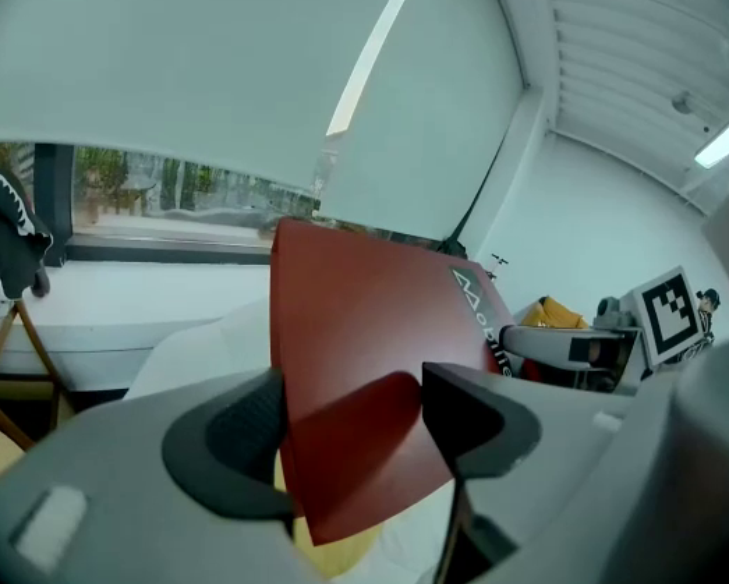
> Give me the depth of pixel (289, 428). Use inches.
Pixel (289, 428) sits about 2.7 inches away.
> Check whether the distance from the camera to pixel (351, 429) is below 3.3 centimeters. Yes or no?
No
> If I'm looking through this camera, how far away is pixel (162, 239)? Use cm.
It's roughly 53.0 centimeters from the lens.
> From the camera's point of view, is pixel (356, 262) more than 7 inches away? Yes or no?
No
